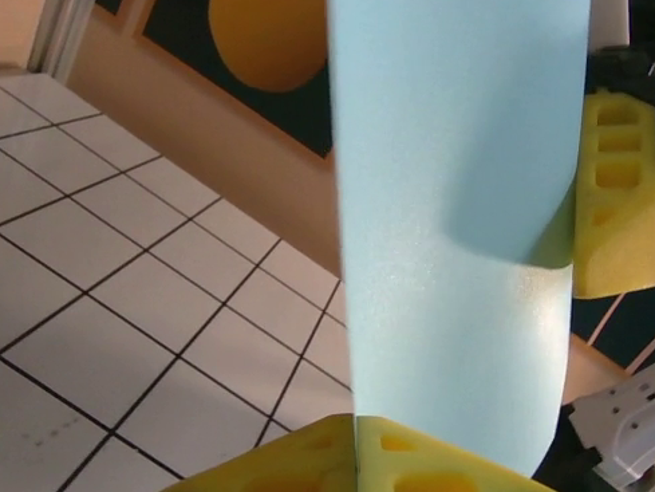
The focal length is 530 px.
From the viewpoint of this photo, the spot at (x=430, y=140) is 3.6 in away.
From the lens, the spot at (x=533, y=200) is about 4.7 in away.
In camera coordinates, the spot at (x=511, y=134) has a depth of 4.2 in.
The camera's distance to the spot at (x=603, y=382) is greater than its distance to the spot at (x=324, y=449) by 26.8 in.
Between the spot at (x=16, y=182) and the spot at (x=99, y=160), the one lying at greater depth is the spot at (x=99, y=160).
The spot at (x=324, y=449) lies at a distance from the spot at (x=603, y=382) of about 31.9 in.
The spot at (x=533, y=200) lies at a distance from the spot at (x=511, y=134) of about 0.8 in.
